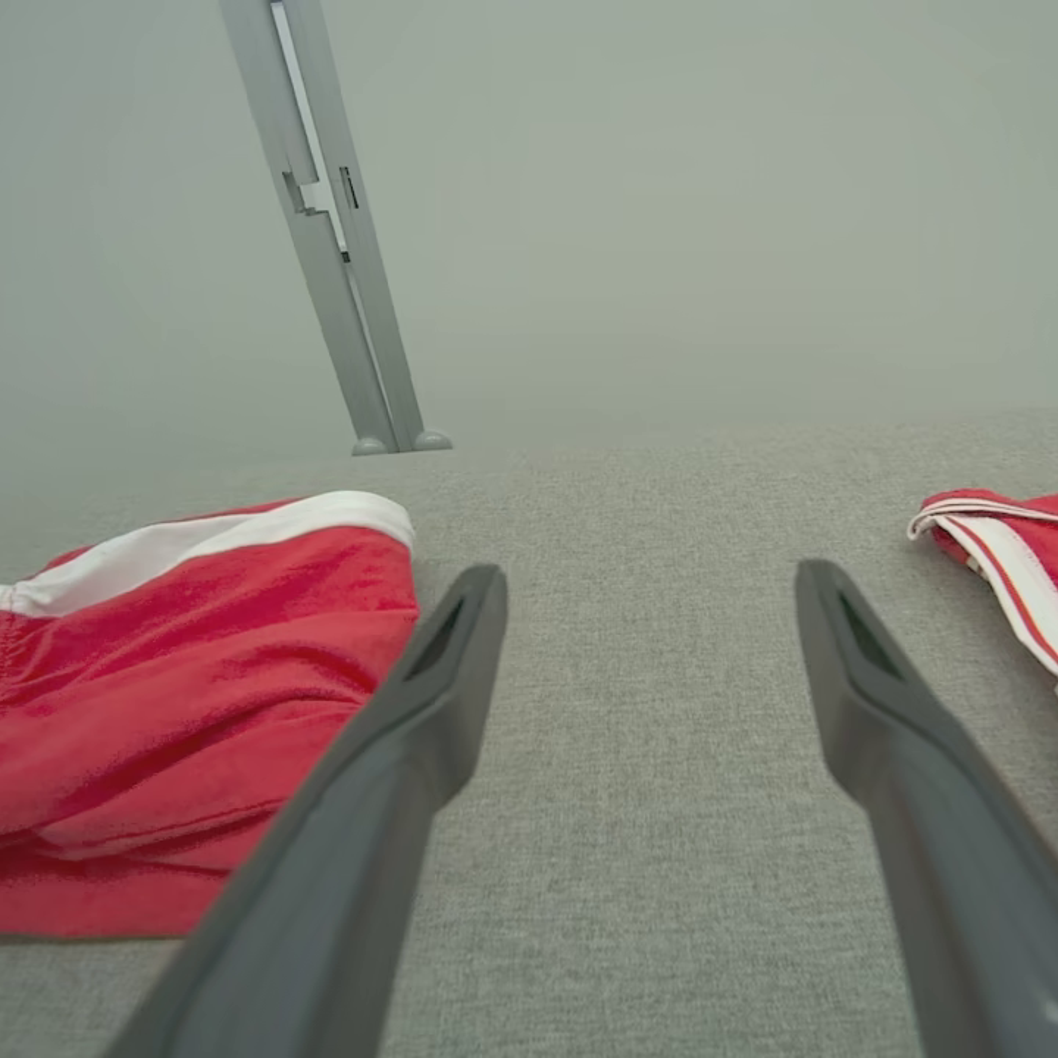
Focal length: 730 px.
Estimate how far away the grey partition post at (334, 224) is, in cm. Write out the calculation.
Physical span ≈ 7.6 cm
Edges: (292, 237), (368, 214)
Apparent span = √((368 − 292)² + (237 − 214)²) = 79 px
Distance from the camera = focal length × physical span ÷ apparent span = 730 × 7.6 ÷ 79 = 70.2 cm
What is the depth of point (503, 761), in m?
0.23
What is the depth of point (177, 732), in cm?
18.9
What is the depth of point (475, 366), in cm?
74.2
